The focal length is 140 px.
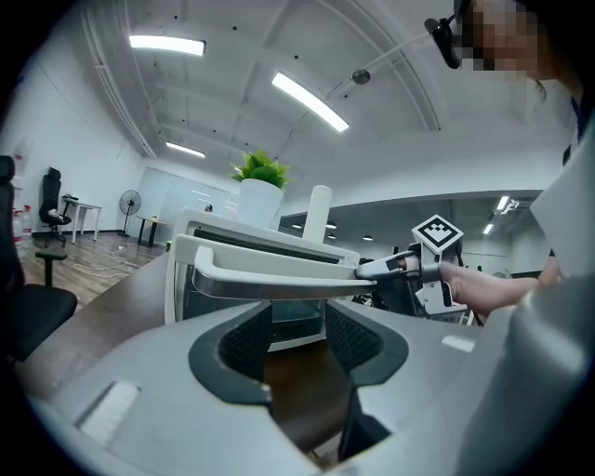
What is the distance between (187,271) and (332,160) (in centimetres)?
427.3

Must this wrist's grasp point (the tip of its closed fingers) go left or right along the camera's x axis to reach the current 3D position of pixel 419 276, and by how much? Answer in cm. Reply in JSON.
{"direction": "right", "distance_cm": 18.6}

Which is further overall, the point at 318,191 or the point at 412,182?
the point at 412,182

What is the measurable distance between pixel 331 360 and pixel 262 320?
0.313 m

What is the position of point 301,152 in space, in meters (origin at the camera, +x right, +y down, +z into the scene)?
(0.125, -2.460, 3.758)

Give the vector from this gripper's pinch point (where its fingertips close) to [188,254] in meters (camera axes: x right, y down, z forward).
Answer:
(-0.114, -0.035, 0.006)

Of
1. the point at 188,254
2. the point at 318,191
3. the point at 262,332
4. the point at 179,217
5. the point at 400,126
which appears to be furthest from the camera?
the point at 400,126

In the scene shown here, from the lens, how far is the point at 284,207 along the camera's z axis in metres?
5.731

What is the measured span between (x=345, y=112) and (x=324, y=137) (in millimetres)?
872

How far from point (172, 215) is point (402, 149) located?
20.578 feet

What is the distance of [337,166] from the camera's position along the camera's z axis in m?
3.462

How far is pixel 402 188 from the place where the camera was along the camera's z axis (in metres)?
1.991

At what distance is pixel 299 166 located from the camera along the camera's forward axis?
4512 millimetres

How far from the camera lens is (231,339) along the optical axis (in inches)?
2.12

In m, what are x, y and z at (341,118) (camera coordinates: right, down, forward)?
(0.607, -1.612, 1.549)

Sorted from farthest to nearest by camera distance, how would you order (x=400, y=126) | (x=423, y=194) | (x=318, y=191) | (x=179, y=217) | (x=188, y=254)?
(x=400, y=126), (x=423, y=194), (x=318, y=191), (x=179, y=217), (x=188, y=254)

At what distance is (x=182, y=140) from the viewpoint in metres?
3.287

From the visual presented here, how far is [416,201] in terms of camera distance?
190.5 centimetres

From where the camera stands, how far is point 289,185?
556.6cm

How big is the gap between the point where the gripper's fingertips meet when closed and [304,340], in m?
0.282

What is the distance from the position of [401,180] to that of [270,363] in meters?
2.839

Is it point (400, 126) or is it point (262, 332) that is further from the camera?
point (400, 126)

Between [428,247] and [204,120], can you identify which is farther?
[204,120]

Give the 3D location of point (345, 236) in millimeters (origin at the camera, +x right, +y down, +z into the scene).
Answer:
(2171, 43, 6155)

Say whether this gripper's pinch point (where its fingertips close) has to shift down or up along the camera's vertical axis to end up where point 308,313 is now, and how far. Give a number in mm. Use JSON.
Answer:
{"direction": "down", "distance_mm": 142}

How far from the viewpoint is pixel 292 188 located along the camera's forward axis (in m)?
5.467

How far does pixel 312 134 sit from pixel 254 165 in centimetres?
362.9
